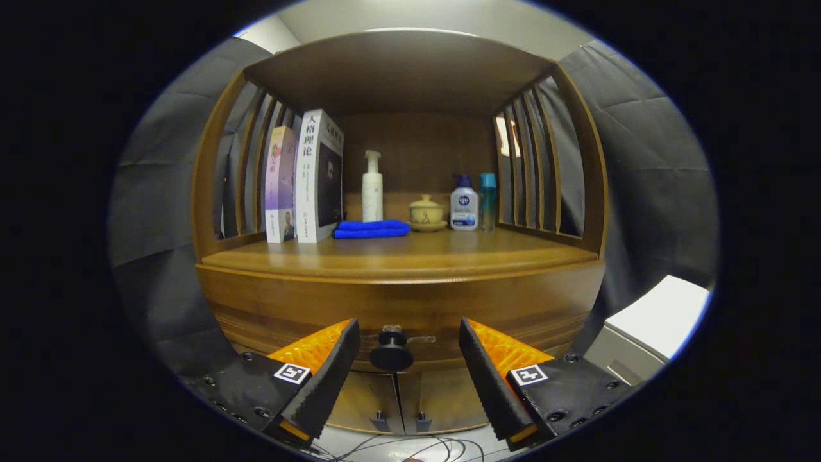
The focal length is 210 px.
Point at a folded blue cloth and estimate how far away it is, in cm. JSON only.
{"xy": [372, 226], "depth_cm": 35.7}
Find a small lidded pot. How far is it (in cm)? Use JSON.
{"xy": [426, 212], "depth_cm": 40.5}
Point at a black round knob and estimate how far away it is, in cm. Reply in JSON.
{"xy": [391, 354], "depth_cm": 13.8}
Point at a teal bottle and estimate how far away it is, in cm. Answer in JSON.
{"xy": [488, 199], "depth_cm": 41.9}
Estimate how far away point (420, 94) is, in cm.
37.9
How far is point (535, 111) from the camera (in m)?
0.290
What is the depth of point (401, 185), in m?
0.504
